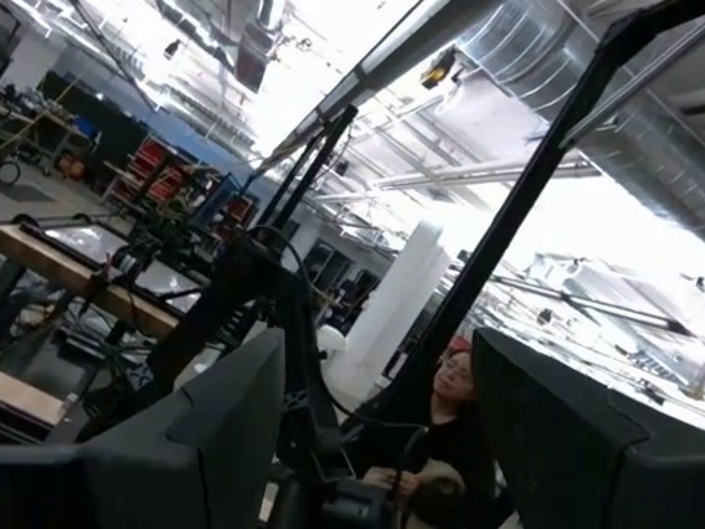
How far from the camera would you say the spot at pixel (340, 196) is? 566cm
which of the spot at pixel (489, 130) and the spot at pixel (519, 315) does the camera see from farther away The spot at pixel (519, 315)
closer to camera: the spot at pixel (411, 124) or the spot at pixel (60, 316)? The spot at pixel (60, 316)
